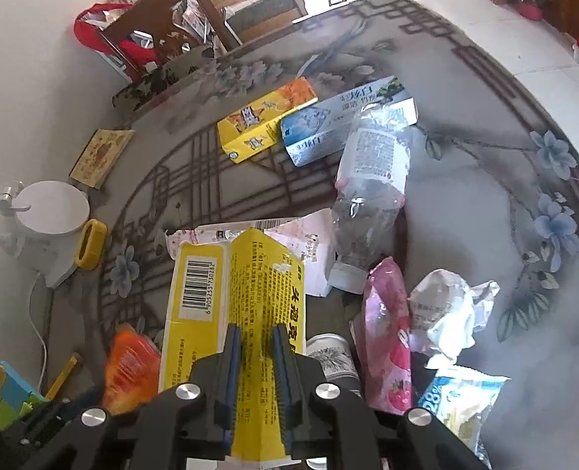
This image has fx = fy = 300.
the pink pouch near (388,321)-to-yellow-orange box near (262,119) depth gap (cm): 14.5
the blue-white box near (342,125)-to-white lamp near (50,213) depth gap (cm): 13.8
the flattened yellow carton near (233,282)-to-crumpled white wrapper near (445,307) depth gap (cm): 3.0
